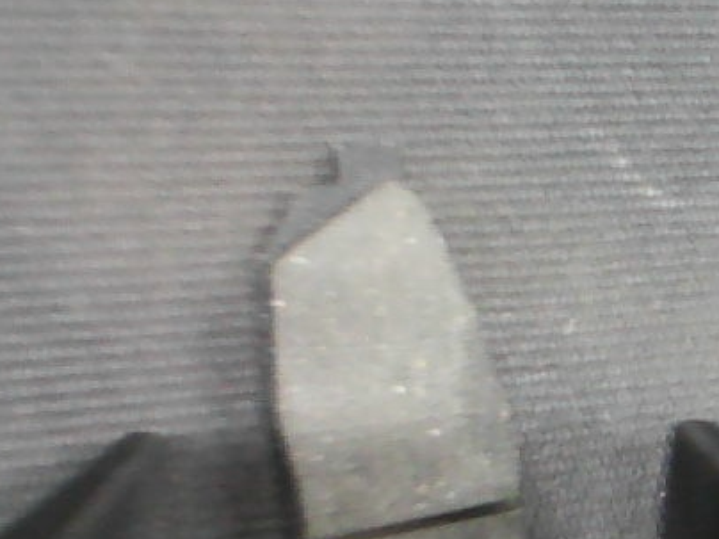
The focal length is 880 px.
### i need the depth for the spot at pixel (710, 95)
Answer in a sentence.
The z-distance from the camera to the spot at pixel (710, 95) is 15.7 cm.

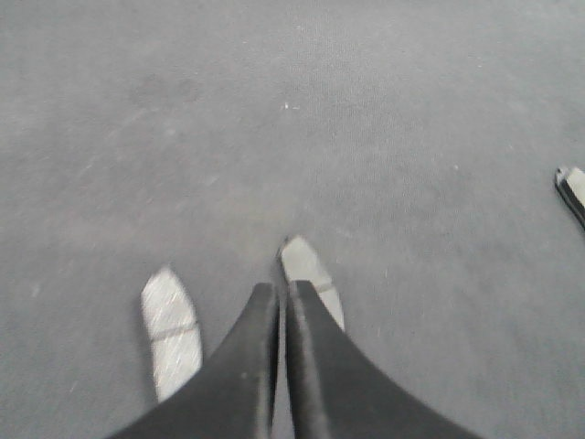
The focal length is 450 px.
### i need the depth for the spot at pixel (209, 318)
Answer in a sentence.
The z-distance from the camera to the spot at pixel (209, 318) is 34.7 cm.

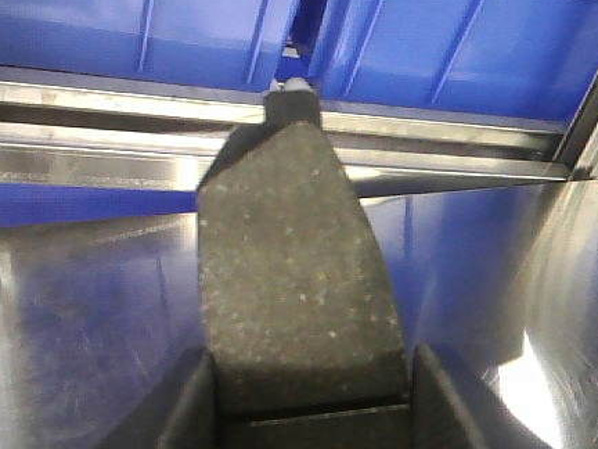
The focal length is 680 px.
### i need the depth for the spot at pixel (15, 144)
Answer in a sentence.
The z-distance from the camera to the spot at pixel (15, 144) is 54.4 cm.

